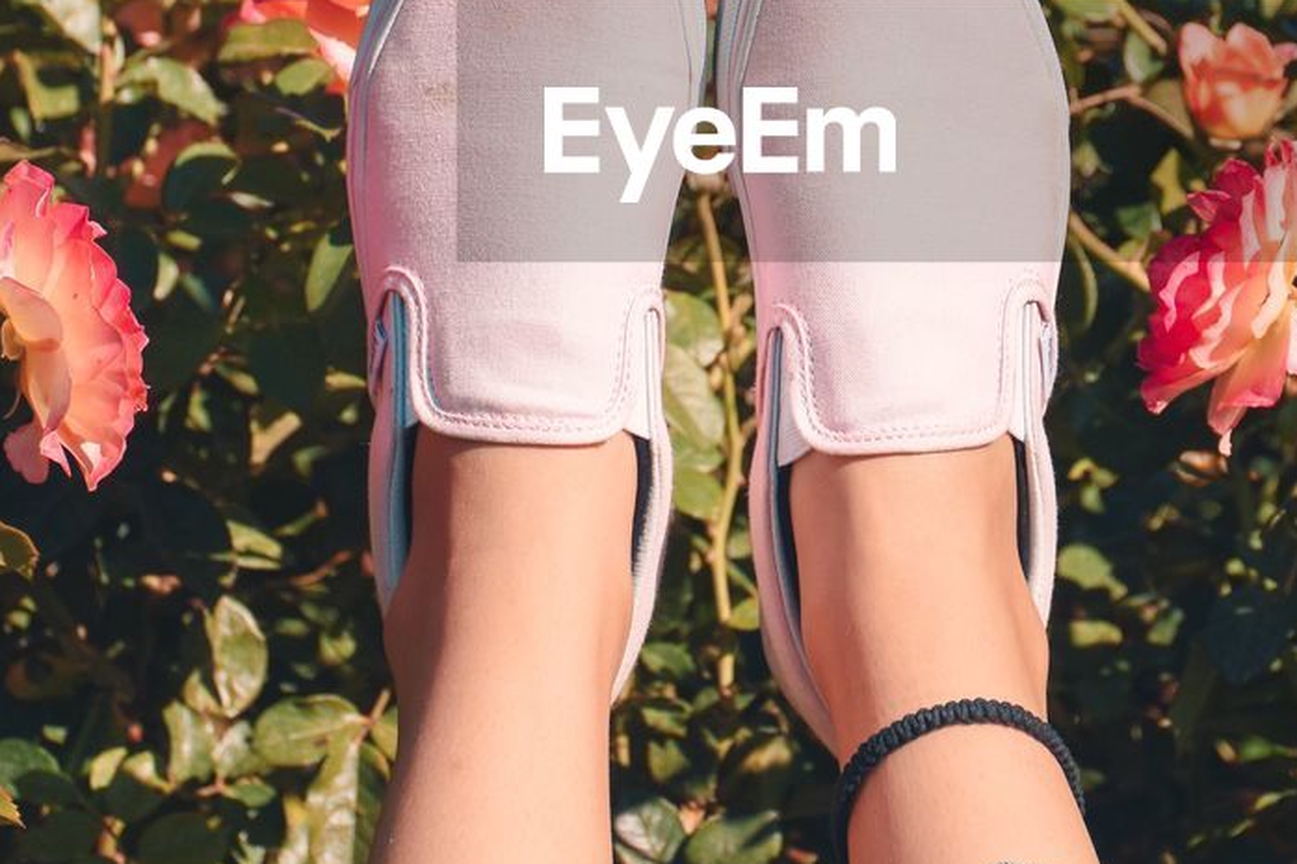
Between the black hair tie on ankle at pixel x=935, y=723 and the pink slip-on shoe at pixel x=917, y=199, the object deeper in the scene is the pink slip-on shoe.
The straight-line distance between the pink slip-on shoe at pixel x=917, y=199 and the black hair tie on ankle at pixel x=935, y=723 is 205 millimetres.
